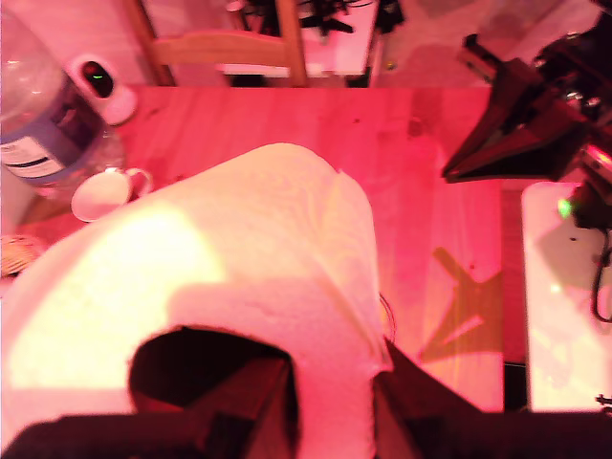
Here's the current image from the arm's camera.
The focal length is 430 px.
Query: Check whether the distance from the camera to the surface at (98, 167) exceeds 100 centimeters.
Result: No
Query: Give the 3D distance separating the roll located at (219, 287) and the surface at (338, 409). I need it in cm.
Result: 4.0 centimeters
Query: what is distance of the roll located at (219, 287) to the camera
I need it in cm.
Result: 9.0 centimeters
